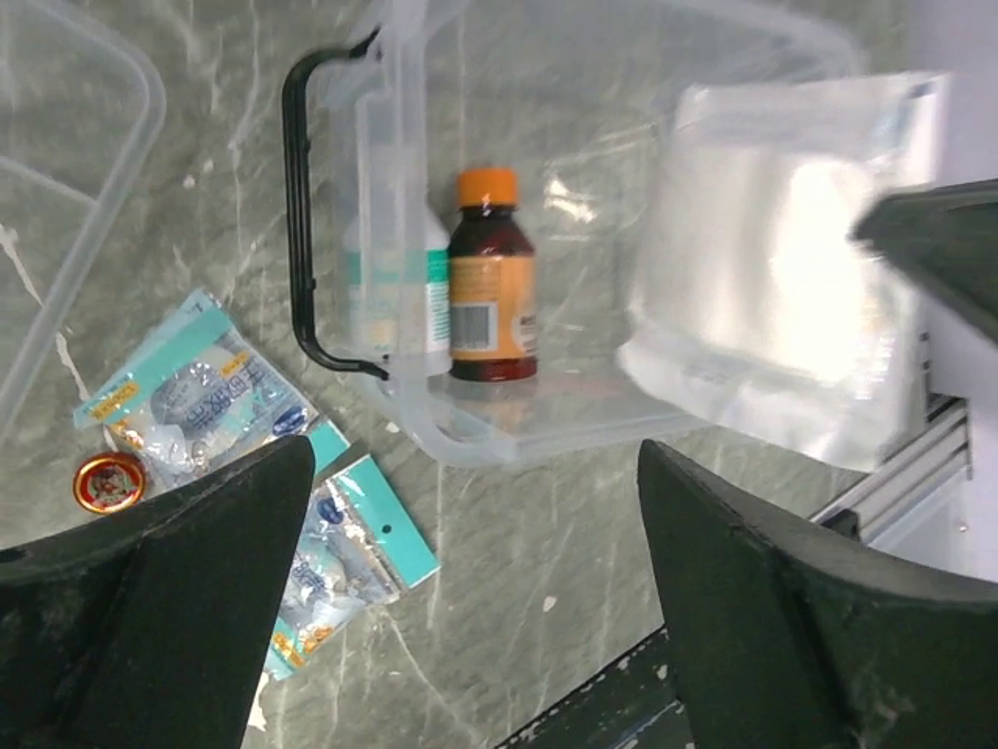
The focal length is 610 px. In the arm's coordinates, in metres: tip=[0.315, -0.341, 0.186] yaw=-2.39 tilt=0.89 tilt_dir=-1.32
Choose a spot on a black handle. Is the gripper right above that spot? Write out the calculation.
Black handle: pixel (297, 236)
Where the gripper would land: (425, 422)
Gap right in the picture ≈ -0.014 m
Gap up in the picture ≈ 0.067 m
Picture right, in the arm's axes = (cos(yaw), sin(yaw)) = (cos(-2.39), sin(-2.39)) = (-0.731, -0.683)
Picture up, in the arm's axes = (-sin(yaw), cos(yaw)) = (0.683, -0.731)
Move = gap right · picture right + gap up · picture up = -0.014 · (-0.731, -0.683) + 0.067 · (0.683, -0.731) = (0.056, -0.039) m
Goal = tip + move = (0.315, -0.341) + (0.056, -0.039) = (0.371, -0.380) m
Distance to move = √(0.056² + (-0.039)²) = 0.068 m
Lined up (within 0.02 m)? 0.068 ≥ 0.02, so no
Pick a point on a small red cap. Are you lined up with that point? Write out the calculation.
Small red cap: pixel (106, 481)
Where the gripper would land: (425, 422)
Gap right in the picture ≈ -0.095 m
Gap up in the picture ≈ -0.036 m
Picture right, in the arm's axes = (cos(yaw), sin(yaw)) = (cos(-2.39), sin(-2.39)) = (-0.731, -0.683)
Picture up, in the arm's axes = (-sin(yaw), cos(yaw)) = (0.683, -0.731)
Move = gap right · picture right + gap up · picture up = -0.095 · (-0.731, -0.683) + (-0.036) · (0.683, -0.731) = (0.045, 0.091) m
Goal = tip + move = (0.315, -0.341) + (0.045, 0.091) = (0.360, -0.250) m
Distance to move = √(0.045² + 0.091²) = 0.102 m
Lined up (within 0.02 m)? 0.102 ≥ 0.02, so no
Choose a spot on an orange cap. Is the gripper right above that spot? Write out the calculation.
Orange cap: pixel (487, 188)
Where the gripper would land: (425, 422)
Gap right in the picture ≈ 0.065 m
Gap up in the picture ≈ 0.090 m
Picture right, in the arm's axes = (cos(yaw), sin(yaw)) = (cos(-2.39), sin(-2.39)) = (-0.731, -0.683)
Picture up, in the arm's axes = (-sin(yaw), cos(yaw)) = (0.683, -0.731)
Move = gap right · picture right + gap up · picture up = 0.065 · (-0.731, -0.683) + 0.090 · (0.683, -0.731) = (0.014, -0.110) m
Goal = tip + move = (0.315, -0.341) + (0.014, -0.110) = (0.329, -0.451) m
Distance to move = √(0.014² + (-0.110)²) = 0.111 m
Lined up (within 0.02 m)? 0.111 ≥ 0.02, so no
